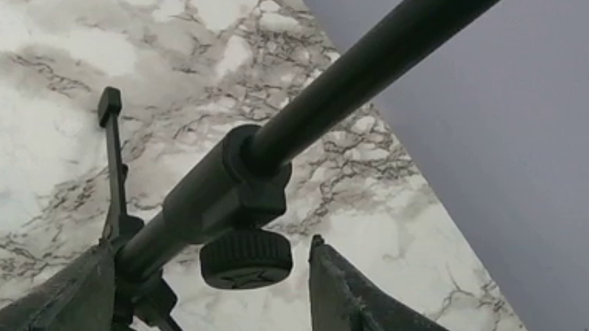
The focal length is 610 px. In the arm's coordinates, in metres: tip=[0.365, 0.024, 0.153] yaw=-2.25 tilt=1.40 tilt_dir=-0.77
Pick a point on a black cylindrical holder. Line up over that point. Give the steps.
Black cylindrical holder: at (220, 197)
Spot straight below the gripper: (211, 261)
Offset right in the picture ≈ -0.003 m
Offset up in the picture ≈ 0.012 m
Picture right, in the arm's axes = (cos(yaw), sin(yaw)) = (cos(-2.25), sin(-2.25)) = (-0.628, -0.778)
Picture up, in the arm's axes = (-sin(yaw), cos(yaw)) = (0.778, -0.628)
Move = offset right · picture right + offset up · picture up = -0.003 · (-0.628, -0.778) + 0.012 · (0.778, -0.628) = (0.011, -0.005) m
New position = tip + move = (0.365, 0.024) + (0.011, -0.005) = (0.376, 0.019) m
Length of the move = √(0.011² + (-0.005)²) = 0.012 m
Lined up before the move (within 0.02 m)? 0.012 < 0.02, so yes
